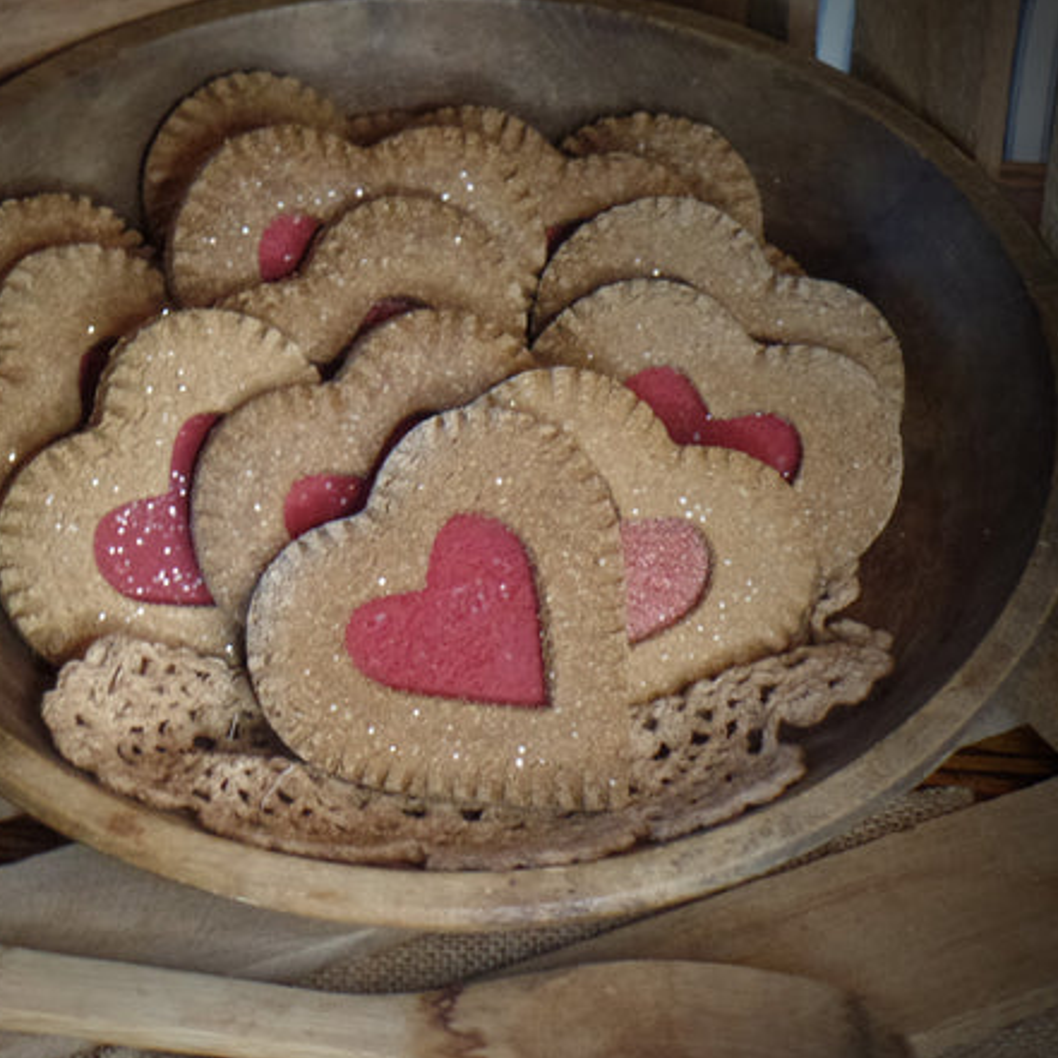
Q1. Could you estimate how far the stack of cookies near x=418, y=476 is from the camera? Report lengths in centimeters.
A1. 49 centimeters

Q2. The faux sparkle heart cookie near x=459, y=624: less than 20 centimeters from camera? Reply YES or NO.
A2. NO

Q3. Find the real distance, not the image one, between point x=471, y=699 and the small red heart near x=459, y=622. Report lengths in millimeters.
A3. 16 millimeters

